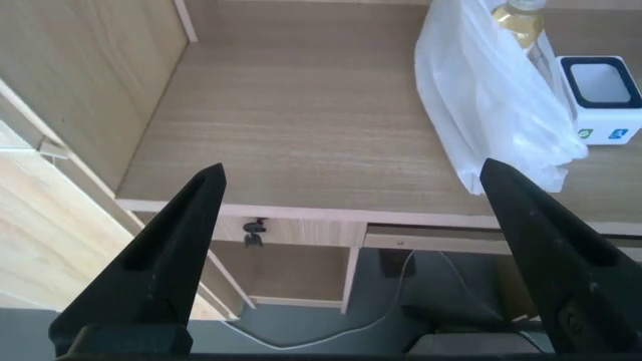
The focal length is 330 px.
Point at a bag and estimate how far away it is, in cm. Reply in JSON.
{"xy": [493, 100], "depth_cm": 33.7}
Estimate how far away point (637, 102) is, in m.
0.401
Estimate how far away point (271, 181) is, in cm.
40.2
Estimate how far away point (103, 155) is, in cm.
37.2
